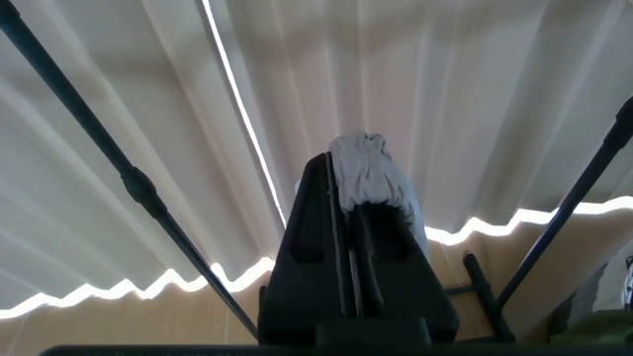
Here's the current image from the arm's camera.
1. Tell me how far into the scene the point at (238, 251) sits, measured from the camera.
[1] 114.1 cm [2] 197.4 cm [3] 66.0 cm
[1] 114.1 cm
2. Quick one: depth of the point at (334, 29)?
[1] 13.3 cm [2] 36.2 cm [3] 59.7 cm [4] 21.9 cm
[3] 59.7 cm
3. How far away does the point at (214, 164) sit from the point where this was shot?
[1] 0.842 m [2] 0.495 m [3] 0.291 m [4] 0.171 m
[1] 0.842 m
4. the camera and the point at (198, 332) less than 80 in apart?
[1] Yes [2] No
[1] Yes
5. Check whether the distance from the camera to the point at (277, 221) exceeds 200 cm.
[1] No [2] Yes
[1] No
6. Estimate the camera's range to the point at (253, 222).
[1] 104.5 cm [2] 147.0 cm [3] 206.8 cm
[1] 104.5 cm
